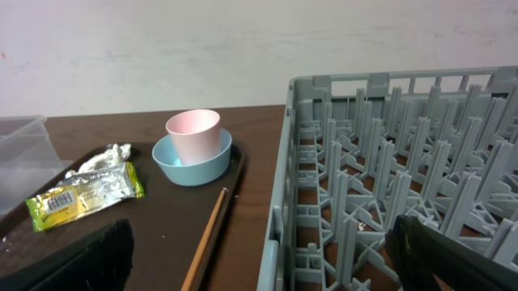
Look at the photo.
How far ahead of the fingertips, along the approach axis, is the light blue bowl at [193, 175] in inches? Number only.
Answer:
9.4
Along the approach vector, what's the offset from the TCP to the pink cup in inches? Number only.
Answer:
9.5
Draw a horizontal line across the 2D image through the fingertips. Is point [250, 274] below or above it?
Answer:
Below.
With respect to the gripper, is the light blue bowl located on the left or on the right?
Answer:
left
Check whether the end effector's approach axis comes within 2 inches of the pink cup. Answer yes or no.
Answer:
No.
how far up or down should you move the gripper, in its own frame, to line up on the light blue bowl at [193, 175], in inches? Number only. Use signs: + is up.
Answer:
-4.6
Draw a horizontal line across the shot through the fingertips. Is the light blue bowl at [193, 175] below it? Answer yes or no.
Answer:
No.
